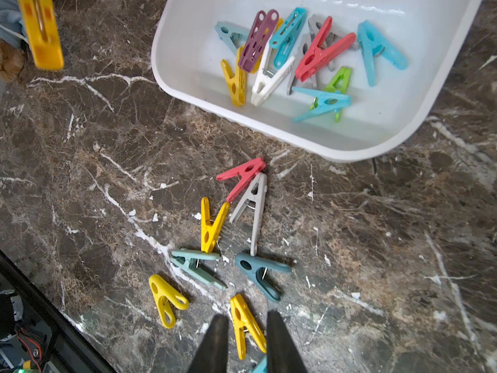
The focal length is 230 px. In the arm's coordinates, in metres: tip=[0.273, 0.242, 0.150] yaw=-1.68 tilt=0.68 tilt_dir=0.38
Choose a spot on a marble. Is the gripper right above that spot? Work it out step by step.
Marble: at (423, 239)
Going straight down, the gripper lands at: (298, 268)
Offset right in the image ≈ 0.105 m
Offset up in the image ≈ 0.029 m
Image right, in the arm's axes = (cos(yaw), sin(yaw)) = (cos(-1.68), sin(-1.68)) = (-0.109, -0.994)
Image up, in the arm's axes = (-sin(yaw), cos(yaw)) = (0.994, -0.109)
Move = offset right × image right + offset up × image up = 0.105 × (-0.109, -0.994) + 0.029 × (0.994, -0.109) = (0.017, -0.108) m
Goal = tip + move = (0.273, 0.242) + (0.017, -0.108) = (0.290, 0.134) m
Length of the move = √(0.017² + (-0.108)²) = 0.109 m
Lined up (within 0.02 m)? 0.109 ≥ 0.02, so no
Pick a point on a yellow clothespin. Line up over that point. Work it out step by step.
Yellow clothespin: at (164, 292)
Going straight down, the gripper lands at: (298, 268)
Offset right in the image ≈ -0.147 m
Offset up in the image ≈ -0.031 m
Image right, in the arm's axes = (cos(yaw), sin(yaw)) = (cos(-1.68), sin(-1.68)) = (-0.109, -0.994)
Image up, in the arm's axes = (-sin(yaw), cos(yaw)) = (0.994, -0.109)
Move = offset right × image right + offset up × image up = -0.147 × (-0.109, -0.994) + (-0.031) × (0.994, -0.109) = (-0.015, 0.149) m
Goal = tip + move = (0.273, 0.242) + (-0.015, 0.149) = (0.258, 0.391) m
Length of the move = √((-0.015)² + 0.149²) = 0.150 m
Lined up already (within 0.02 m)? 0.150 ≥ 0.02, so no
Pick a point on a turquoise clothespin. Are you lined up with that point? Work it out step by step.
Turquoise clothespin: at (375, 45)
Going straight down, the gripper lands at: (298, 268)
Offset right in the image ≈ 0.076 m
Offset up in the image ≈ 0.189 m
Image right, in the arm's axes = (cos(yaw), sin(yaw)) = (cos(-1.68), sin(-1.68)) = (-0.109, -0.994)
Image up, in the arm's axes = (-sin(yaw), cos(yaw)) = (0.994, -0.109)
Move = offset right × image right + offset up × image up = 0.076 × (-0.109, -0.994) + 0.189 × (0.994, -0.109) = (0.180, -0.096) m
Goal = tip + move = (0.273, 0.242) + (0.180, -0.096) = (0.453, 0.146) m
Length of the move = √(0.180² + (-0.096)²) = 0.204 m
Lined up (within 0.02 m)? 0.204 ≥ 0.02, so no
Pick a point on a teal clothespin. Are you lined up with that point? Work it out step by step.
Teal clothespin: at (184, 259)
Going straight down, the gripper lands at: (298, 268)
Offset right in the image ≈ -0.129 m
Offset up in the image ≈ 0.002 m
Image right, in the arm's axes = (cos(yaw), sin(yaw)) = (cos(-1.68), sin(-1.68)) = (-0.109, -0.994)
Image up, in the arm's axes = (-sin(yaw), cos(yaw)) = (0.994, -0.109)
Move = offset right × image right + offset up × image up = -0.129 × (-0.109, -0.994) + 0.002 × (0.994, -0.109) = (0.016, 0.128) m
Goal = tip + move = (0.273, 0.242) + (0.016, 0.128) = (0.289, 0.370) m
Length of the move = √(0.016² + 0.128²) = 0.129 m
Lined up (within 0.02 m)? 0.129 ≥ 0.02, so no
